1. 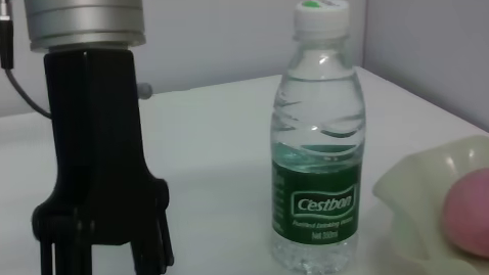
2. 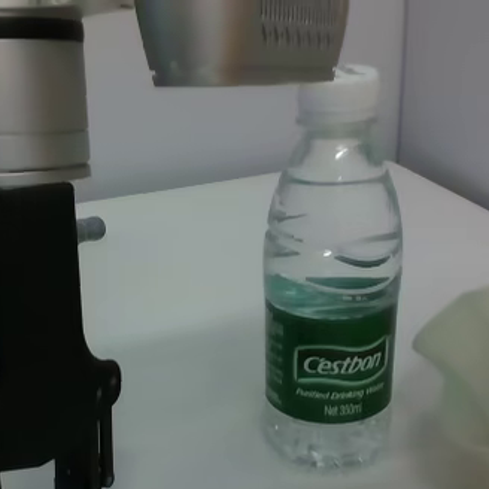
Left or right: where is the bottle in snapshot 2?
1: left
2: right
2
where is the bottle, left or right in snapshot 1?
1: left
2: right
2
